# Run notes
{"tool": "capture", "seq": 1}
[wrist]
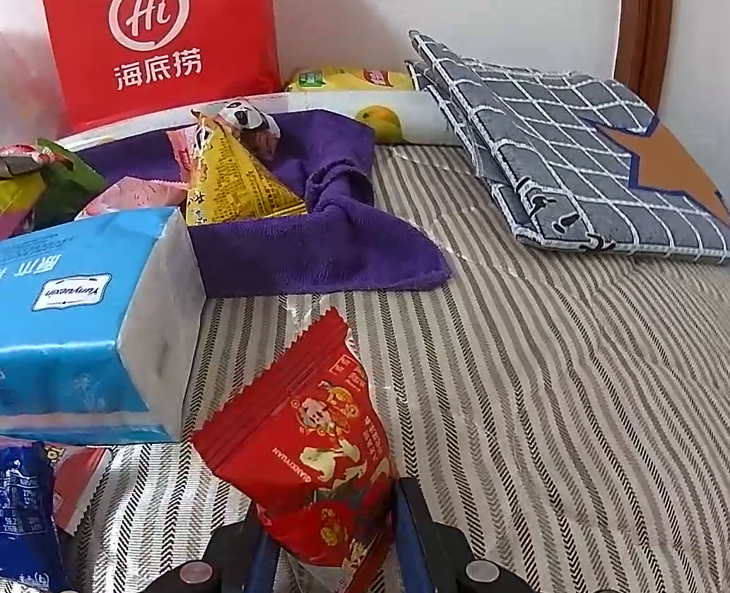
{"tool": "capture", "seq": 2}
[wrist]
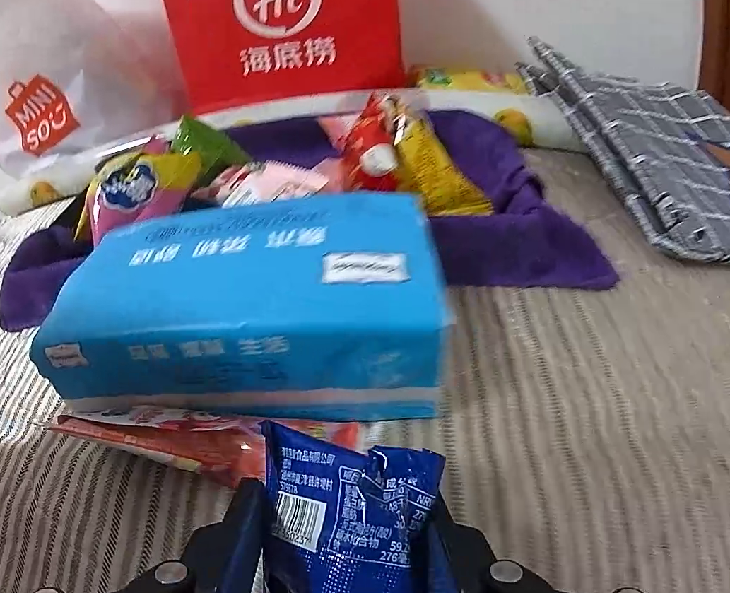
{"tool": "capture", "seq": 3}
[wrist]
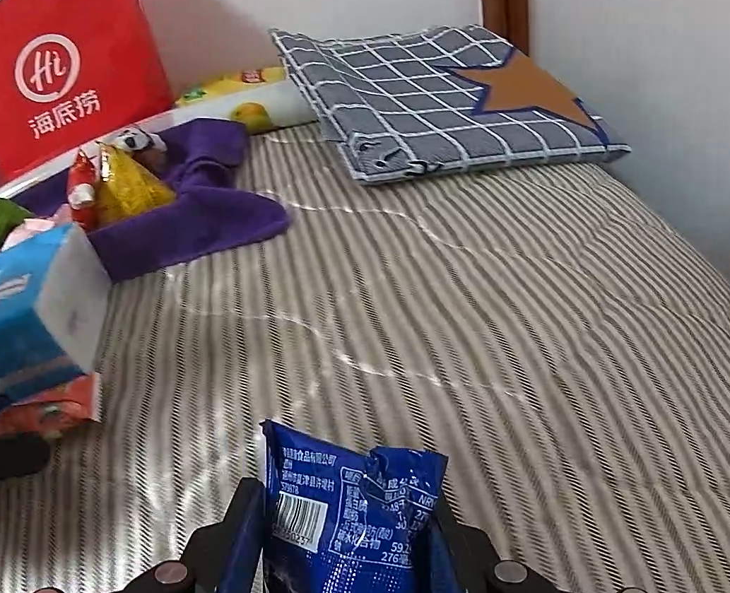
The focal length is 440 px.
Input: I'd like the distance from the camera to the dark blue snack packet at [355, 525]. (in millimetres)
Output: Estimated at 85 mm.
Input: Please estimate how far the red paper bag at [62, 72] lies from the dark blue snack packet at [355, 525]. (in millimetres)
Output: It comes to 522 mm.
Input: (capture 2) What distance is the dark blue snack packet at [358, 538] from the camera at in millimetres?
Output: Estimated at 83 mm.
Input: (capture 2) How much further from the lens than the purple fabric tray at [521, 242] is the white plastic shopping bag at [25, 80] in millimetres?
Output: The white plastic shopping bag at [25, 80] sits 109 mm further back.
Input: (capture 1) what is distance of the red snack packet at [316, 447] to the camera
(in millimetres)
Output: Somewhere near 85 mm.
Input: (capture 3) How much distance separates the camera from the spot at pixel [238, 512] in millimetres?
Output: Around 89 mm.
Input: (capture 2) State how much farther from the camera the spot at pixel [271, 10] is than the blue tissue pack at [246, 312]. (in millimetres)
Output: By about 222 mm.
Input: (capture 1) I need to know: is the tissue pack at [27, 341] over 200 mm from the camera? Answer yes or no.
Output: No.
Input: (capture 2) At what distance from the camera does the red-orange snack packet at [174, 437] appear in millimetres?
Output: That's 136 mm.
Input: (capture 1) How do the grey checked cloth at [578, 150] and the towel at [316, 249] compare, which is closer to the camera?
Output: The towel, I think.
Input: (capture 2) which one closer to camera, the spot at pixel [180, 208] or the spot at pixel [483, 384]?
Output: The spot at pixel [483, 384] is closest.
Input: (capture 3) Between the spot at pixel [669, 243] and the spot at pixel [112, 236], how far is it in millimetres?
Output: approx 364 mm
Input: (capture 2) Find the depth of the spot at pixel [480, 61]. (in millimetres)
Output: Roughly 489 mm from the viewpoint.
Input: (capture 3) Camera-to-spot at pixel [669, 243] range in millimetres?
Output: Roughly 250 mm from the viewpoint.
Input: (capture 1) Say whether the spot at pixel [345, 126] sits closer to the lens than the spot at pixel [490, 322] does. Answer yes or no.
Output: No.
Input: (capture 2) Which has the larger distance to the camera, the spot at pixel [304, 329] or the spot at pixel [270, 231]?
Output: I think the spot at pixel [270, 231].
